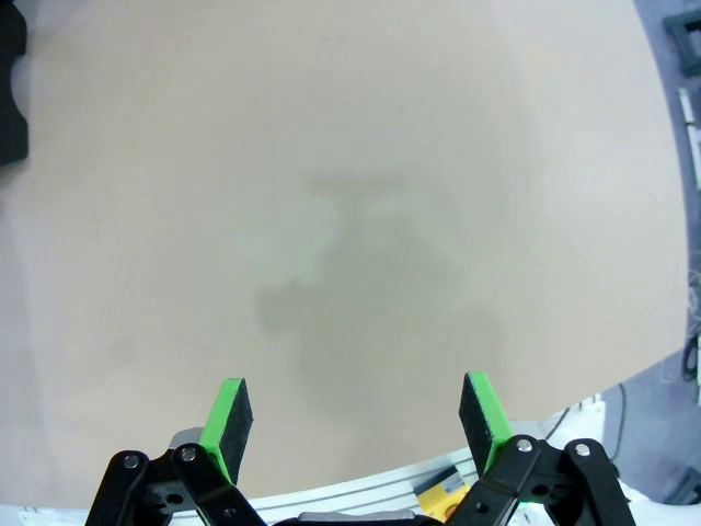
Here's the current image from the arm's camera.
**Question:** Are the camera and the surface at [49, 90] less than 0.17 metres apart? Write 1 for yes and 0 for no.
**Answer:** 0

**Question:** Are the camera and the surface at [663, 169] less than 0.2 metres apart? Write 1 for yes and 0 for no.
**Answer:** 0

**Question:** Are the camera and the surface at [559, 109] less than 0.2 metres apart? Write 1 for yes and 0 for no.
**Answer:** 0

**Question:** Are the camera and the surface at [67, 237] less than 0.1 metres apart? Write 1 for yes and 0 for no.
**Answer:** 0

